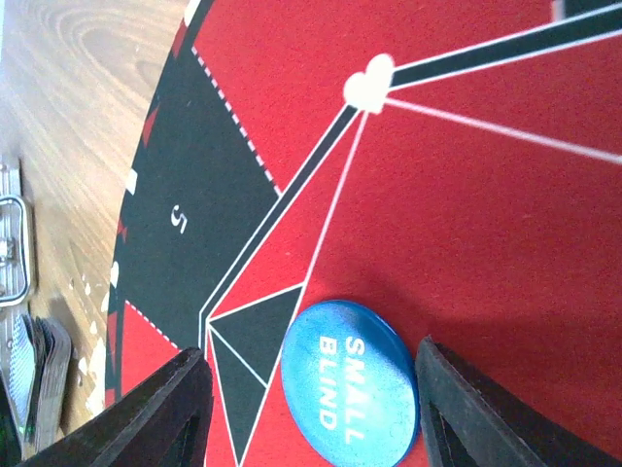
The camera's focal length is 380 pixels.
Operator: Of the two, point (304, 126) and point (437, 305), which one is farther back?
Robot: point (304, 126)
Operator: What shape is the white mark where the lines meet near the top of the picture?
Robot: A heart
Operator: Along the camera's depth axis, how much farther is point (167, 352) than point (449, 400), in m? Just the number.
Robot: 0.106
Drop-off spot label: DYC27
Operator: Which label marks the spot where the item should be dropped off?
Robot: DYC27
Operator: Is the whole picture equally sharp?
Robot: No, the middle is fairly clear but the edges, including the gripper fingers, look softer.
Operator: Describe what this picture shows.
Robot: Dark gripper fingers are close to a round blue disc reading SMALL BLIND on a red and black patterned surface, with a wooden surface, a stack of cards and a metal object at the left.
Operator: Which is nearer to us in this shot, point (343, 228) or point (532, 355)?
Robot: point (532, 355)
